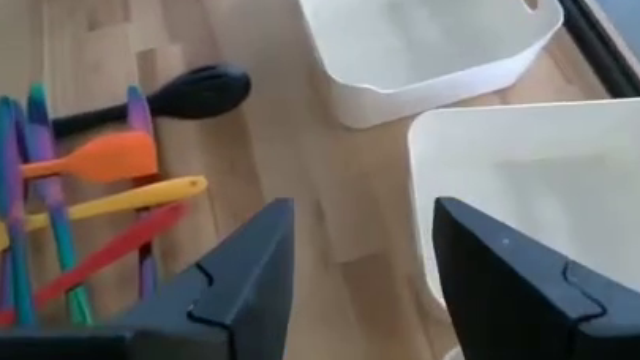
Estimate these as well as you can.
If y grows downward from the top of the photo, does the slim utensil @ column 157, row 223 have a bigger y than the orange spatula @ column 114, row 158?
yes
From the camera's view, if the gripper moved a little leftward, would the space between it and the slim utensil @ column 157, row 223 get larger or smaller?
smaller
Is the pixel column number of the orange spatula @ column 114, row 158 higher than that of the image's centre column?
no
